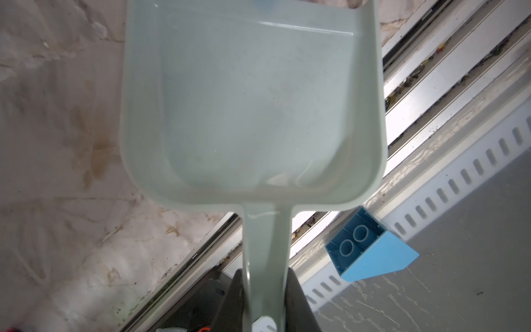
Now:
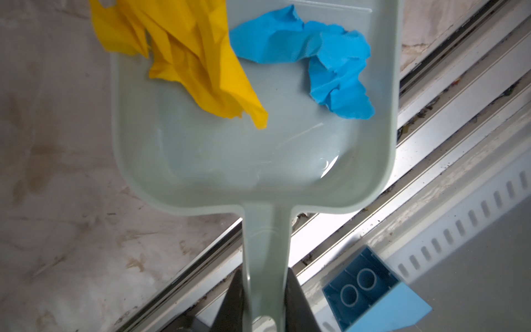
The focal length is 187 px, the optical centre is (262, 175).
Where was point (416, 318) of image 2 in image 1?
[405, 263]
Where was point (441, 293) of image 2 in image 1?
[440, 248]
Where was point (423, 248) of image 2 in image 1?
[417, 207]
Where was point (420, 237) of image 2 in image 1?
[413, 197]
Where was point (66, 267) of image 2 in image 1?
[123, 234]
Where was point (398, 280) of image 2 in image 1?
[385, 230]
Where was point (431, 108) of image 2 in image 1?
[416, 77]
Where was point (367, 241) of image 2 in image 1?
[363, 203]
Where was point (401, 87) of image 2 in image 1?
[384, 61]
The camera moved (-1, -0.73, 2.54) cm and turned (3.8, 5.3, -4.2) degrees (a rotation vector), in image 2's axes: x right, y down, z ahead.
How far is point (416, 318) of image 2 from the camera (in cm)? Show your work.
In image 1: (405, 263)
Lens distortion: small, but non-square pixels can throw off triangulation
Estimated depth: about 12.0 cm
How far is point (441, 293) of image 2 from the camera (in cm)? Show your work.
In image 1: (440, 248)
Lens distortion: small, but non-square pixels can throw off triangulation
Estimated depth: about 16.7 cm
